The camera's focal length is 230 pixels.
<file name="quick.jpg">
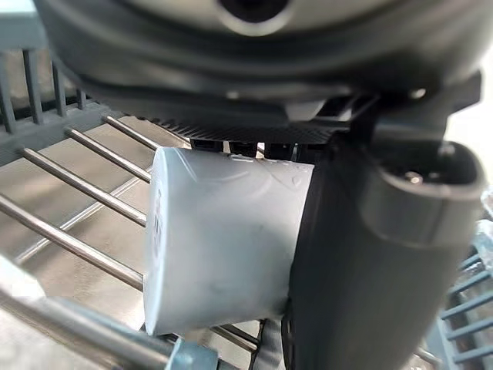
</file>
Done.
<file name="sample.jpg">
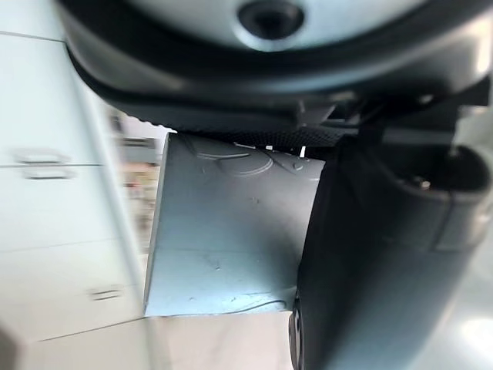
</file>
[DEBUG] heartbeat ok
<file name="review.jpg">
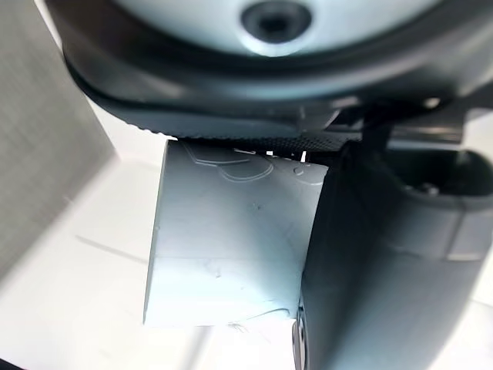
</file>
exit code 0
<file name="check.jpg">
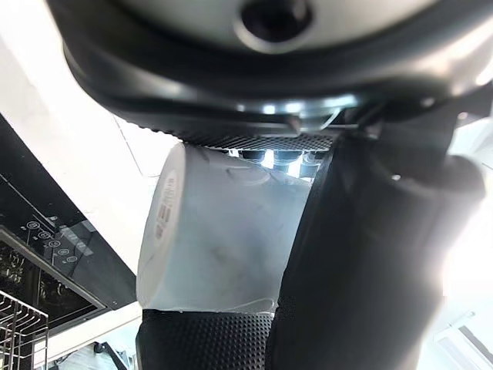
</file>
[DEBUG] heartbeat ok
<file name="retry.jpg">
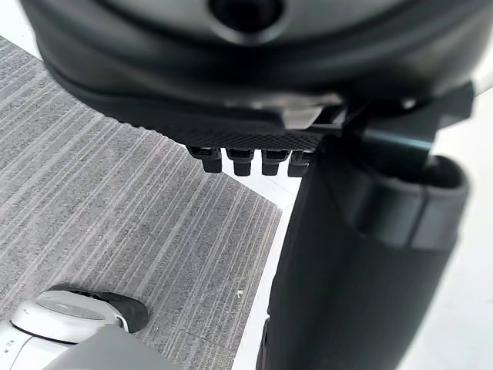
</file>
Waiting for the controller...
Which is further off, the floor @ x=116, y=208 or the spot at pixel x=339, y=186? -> floor @ x=116, y=208
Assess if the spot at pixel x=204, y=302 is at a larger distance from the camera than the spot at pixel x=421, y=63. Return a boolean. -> True
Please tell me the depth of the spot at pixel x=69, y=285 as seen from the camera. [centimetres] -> 47.5
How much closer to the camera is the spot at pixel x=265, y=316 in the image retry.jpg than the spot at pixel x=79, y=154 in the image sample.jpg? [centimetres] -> 29.8
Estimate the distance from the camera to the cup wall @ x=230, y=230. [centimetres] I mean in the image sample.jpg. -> 8.2
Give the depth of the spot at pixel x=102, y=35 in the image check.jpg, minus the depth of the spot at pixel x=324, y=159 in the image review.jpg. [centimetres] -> -4.2
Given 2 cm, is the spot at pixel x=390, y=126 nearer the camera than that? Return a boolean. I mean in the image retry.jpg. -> False
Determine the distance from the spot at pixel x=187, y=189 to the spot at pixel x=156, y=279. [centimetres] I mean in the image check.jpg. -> 3.0
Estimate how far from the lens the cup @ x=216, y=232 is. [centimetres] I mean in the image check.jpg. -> 7.7
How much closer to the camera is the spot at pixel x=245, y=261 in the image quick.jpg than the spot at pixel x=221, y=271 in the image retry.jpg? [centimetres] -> 54.2
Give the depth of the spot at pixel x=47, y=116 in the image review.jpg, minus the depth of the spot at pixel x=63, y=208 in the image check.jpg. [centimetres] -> 46.7
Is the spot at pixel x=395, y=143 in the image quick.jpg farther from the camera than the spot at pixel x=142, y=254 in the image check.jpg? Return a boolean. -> False
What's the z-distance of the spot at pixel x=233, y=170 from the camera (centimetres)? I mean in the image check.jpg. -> 8.1
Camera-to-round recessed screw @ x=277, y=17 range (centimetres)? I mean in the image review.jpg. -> 4.1
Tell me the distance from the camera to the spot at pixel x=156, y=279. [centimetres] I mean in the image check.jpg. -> 7.4
